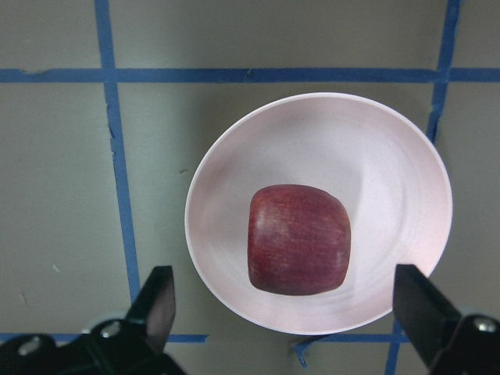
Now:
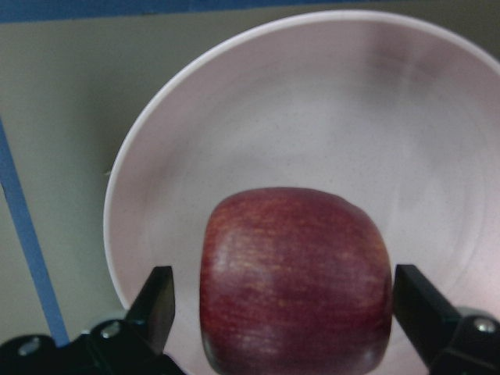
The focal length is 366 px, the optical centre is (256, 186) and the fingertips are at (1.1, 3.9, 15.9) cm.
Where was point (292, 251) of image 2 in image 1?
[299, 215]
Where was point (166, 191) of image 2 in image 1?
[219, 184]
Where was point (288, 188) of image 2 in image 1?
[297, 185]
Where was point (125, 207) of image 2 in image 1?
[195, 192]
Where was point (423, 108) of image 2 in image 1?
[376, 144]
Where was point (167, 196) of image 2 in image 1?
[219, 187]
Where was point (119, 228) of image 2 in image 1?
[191, 205]
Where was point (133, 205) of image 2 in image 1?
[201, 192]
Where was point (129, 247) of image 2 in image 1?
[194, 218]
